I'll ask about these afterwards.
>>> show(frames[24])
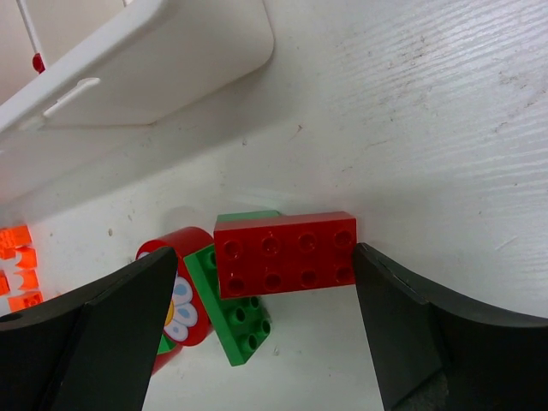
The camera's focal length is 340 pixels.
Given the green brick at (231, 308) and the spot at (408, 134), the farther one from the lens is the green brick at (231, 308).
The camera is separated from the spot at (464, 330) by 2.4 inches.
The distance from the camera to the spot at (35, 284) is 11.5 inches.
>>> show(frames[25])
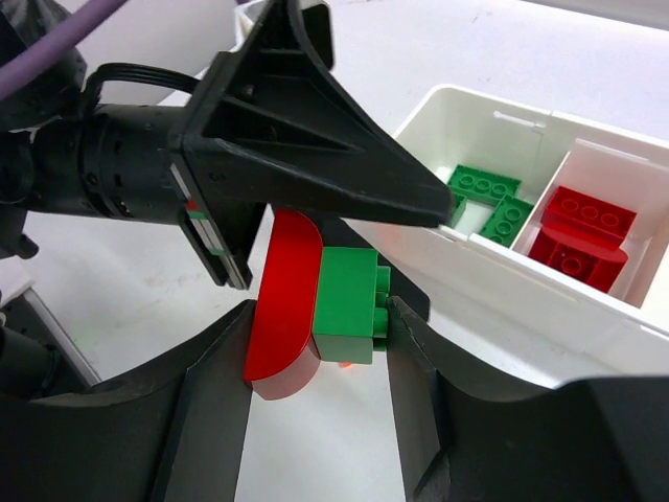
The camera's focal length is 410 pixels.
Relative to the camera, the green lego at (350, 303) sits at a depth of 5.1 inches.
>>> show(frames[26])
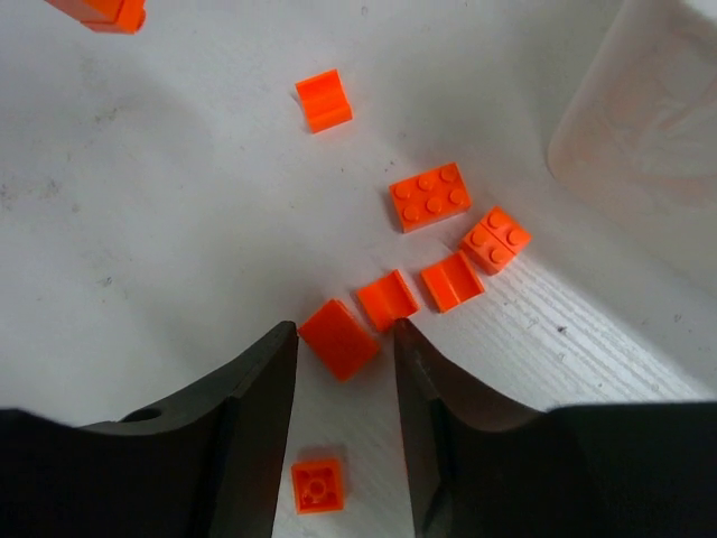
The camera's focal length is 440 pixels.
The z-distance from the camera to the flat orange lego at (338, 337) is 5.8 inches.
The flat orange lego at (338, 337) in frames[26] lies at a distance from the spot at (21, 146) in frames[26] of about 5.7 inches.
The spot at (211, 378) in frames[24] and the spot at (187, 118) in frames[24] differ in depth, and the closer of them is the spot at (187, 118) in frames[24].
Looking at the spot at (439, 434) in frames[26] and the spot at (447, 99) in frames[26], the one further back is the spot at (447, 99) in frames[26].
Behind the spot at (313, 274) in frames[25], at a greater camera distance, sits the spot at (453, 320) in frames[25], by 8.1 inches.
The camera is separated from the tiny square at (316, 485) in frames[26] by 5.8 inches.
